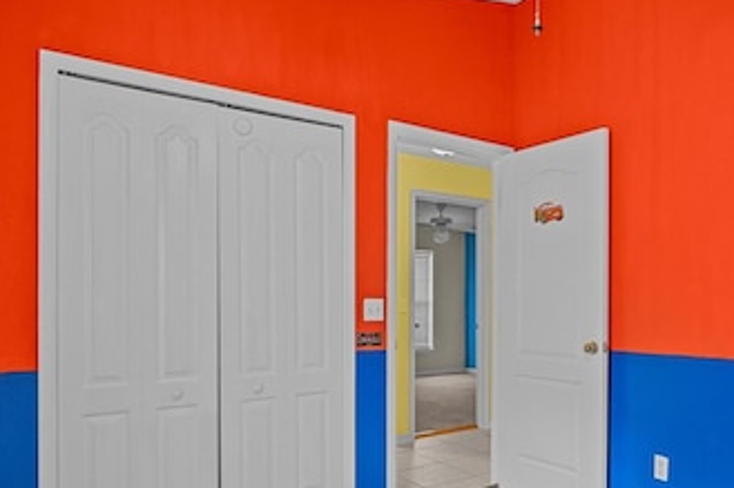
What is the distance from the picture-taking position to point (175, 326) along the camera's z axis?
308cm

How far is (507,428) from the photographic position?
12.9ft

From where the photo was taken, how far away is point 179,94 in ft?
10.4

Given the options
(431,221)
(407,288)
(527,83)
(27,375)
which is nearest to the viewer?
(27,375)

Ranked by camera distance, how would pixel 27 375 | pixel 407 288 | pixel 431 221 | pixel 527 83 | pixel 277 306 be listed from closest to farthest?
pixel 27 375, pixel 277 306, pixel 527 83, pixel 407 288, pixel 431 221

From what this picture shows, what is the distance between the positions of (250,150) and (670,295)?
2152 mm

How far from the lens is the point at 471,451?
16.9 ft

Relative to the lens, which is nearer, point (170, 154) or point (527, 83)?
point (170, 154)

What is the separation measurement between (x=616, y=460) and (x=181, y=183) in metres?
2.55

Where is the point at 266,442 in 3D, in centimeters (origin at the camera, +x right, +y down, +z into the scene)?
(-47, 97, 328)

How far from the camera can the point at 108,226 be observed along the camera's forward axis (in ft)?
9.77

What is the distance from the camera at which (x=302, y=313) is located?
3407 millimetres

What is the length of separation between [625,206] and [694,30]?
90 cm

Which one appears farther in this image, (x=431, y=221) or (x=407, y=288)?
(x=431, y=221)

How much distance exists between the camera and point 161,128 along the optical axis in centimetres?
311

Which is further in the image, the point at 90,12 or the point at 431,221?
the point at 431,221

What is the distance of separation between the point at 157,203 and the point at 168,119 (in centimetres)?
38

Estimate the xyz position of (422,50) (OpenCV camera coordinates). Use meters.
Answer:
(0.34, -1.09, 3.86)

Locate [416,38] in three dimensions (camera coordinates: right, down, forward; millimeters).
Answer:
(298, -1142, 3836)

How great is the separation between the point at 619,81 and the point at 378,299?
174 cm

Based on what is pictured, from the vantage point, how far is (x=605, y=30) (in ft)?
11.7

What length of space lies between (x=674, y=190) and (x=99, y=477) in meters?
2.90

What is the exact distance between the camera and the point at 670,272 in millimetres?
3125
